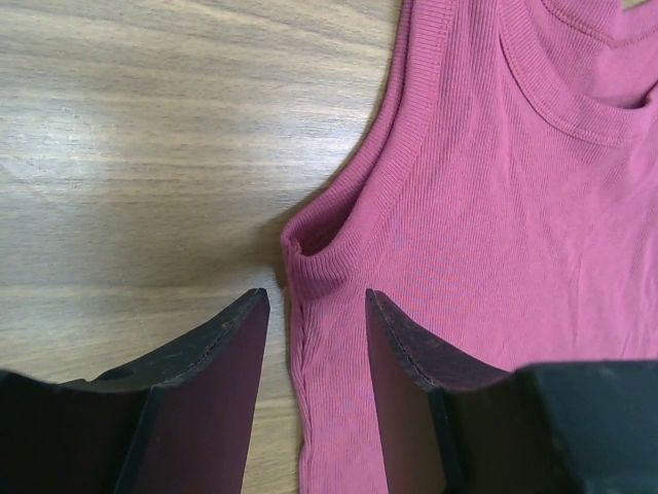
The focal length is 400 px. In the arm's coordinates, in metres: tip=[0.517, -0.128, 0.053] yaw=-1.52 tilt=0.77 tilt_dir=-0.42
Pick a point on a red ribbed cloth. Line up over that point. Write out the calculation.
Red ribbed cloth: pixel (495, 201)
Spot straight below the gripper: (297, 282)
Offset right in the picture ≈ 0.115 m
Offset up in the picture ≈ 0.027 m
Picture right, in the arm's axes = (cos(yaw), sin(yaw)) = (cos(-1.52), sin(-1.52)) = (0.051, -0.999)
Picture up, in the arm's axes = (-sin(yaw), cos(yaw)) = (0.999, 0.051)
Move = offset right · picture right + offset up · picture up = 0.115 · (0.051, -0.999) + 0.027 · (0.999, 0.051) = (0.033, -0.114) m
Goal = tip + move = (0.517, -0.128) + (0.033, -0.114) = (0.550, -0.242) m
Distance to move = √(0.033² + (-0.114)²) = 0.119 m
Already lined up (within 0.02 m)? 0.119 ≥ 0.02, so no
